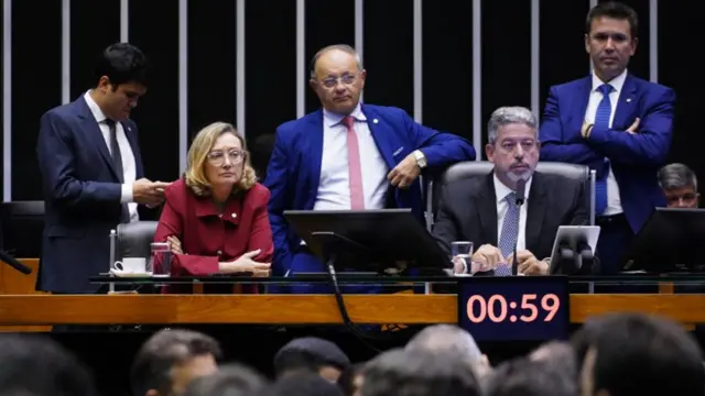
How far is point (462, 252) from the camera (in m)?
12.418
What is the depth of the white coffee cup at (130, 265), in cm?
1263.5
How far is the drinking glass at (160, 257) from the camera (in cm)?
1234.3
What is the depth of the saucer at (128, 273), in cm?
1207.0
